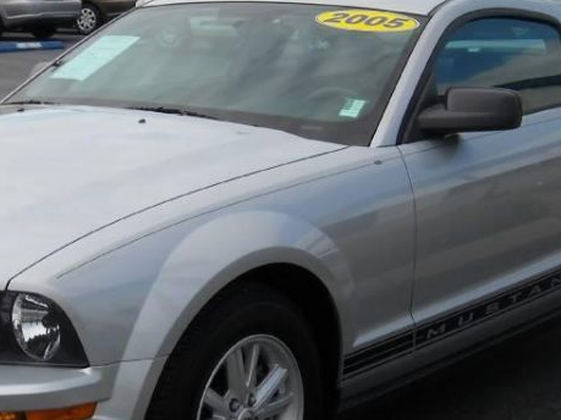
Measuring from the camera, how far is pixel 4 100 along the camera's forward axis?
200 inches

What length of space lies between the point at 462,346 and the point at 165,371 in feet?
4.91

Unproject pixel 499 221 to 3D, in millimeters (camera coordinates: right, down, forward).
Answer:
(757, 41, 4536)

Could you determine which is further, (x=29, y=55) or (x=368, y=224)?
(x=29, y=55)

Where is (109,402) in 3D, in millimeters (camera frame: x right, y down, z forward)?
(-414, 467, 3099)

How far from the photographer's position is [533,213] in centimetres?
475

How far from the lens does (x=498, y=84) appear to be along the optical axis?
4885 mm

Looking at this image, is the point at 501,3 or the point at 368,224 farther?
the point at 501,3

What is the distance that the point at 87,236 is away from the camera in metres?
3.22

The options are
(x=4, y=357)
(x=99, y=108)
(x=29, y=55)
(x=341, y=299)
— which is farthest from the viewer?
(x=29, y=55)

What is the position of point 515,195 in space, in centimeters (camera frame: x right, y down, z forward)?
(83, -5, 463)

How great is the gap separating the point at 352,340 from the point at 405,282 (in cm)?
30

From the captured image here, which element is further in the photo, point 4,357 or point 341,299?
point 341,299

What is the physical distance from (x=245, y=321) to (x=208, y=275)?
0.65 ft

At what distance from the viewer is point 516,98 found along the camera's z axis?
421cm

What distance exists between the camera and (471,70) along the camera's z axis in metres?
4.76

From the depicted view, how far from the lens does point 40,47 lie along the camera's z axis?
21.0 m

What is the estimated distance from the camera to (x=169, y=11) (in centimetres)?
510

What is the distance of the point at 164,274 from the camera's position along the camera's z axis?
127 inches

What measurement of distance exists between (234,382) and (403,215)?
87cm

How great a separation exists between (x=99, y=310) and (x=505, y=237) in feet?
6.34

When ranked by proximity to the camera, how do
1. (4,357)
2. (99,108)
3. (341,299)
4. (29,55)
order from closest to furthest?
(4,357) < (341,299) < (99,108) < (29,55)

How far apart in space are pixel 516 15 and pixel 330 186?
164 cm
